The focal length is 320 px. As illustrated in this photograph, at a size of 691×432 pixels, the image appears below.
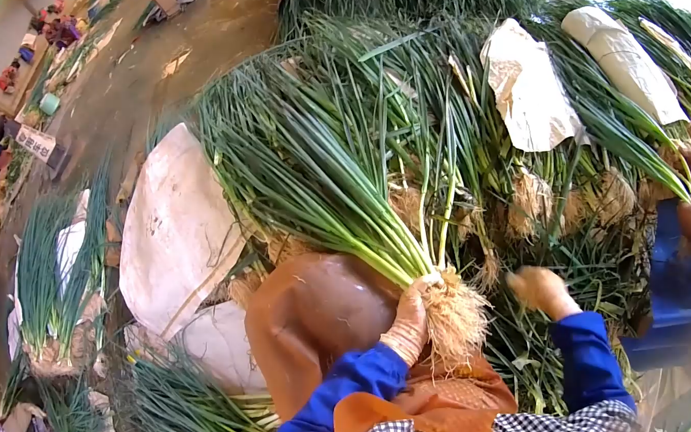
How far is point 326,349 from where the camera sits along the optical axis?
20.62 inches

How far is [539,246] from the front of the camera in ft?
2.195

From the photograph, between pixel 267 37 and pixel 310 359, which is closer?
pixel 310 359

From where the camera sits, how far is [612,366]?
11.95 inches

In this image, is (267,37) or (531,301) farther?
(267,37)

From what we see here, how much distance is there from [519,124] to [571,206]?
27.0 centimetres

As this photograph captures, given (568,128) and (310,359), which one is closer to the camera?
(310,359)

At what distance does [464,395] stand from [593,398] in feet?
0.679

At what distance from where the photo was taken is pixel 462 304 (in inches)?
18.08

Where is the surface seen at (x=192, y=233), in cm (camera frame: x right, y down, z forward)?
(-44.3, 3.9, 83.4)

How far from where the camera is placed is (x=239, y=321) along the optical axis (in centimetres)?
84.4

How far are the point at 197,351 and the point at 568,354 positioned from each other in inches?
41.12

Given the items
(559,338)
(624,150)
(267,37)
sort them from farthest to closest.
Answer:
(267,37)
(624,150)
(559,338)

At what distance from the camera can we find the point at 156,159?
942mm

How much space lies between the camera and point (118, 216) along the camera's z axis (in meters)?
1.252

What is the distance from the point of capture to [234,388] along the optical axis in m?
0.843

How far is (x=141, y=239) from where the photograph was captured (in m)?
0.924

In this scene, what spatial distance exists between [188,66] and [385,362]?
6.089 feet

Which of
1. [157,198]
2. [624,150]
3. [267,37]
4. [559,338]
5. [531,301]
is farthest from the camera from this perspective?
[267,37]

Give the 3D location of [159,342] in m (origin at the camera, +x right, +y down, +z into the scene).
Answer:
(-0.706, 0.433, 0.949)

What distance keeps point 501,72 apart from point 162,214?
1.061 m

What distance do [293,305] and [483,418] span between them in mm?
366

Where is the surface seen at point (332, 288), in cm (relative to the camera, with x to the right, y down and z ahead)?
(-2.2, 12.1, 51.5)
